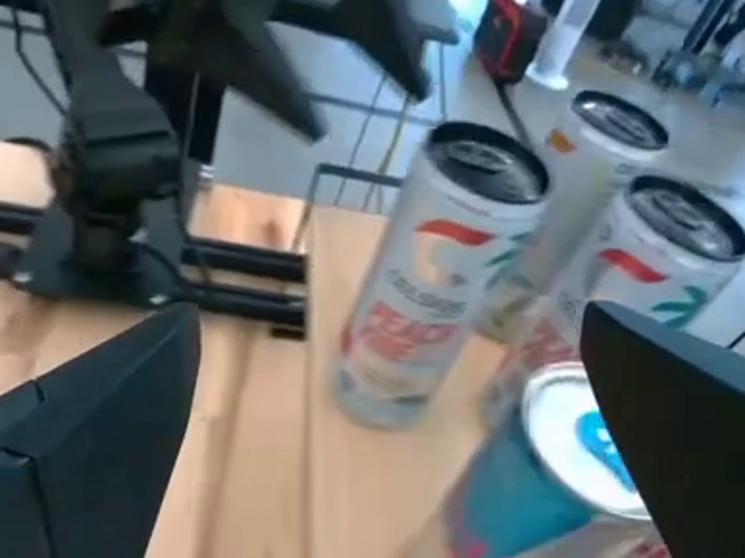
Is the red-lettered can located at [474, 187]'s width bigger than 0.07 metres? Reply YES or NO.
NO.

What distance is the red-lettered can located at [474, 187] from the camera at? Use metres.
~0.240 metres.

